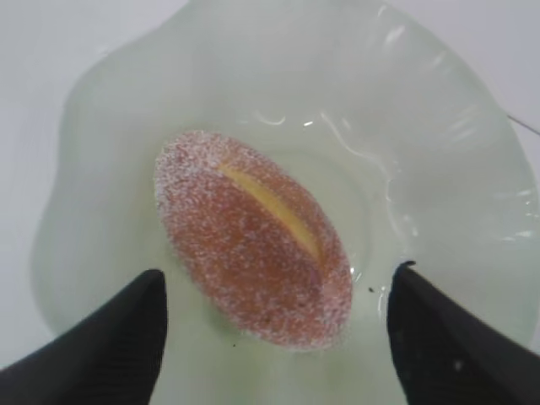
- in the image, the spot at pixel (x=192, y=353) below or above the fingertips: below
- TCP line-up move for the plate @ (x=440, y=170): right 87 mm, up 3 mm
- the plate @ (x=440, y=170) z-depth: 220 mm
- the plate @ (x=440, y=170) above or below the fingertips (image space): above
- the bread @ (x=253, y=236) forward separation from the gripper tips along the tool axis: 46 mm
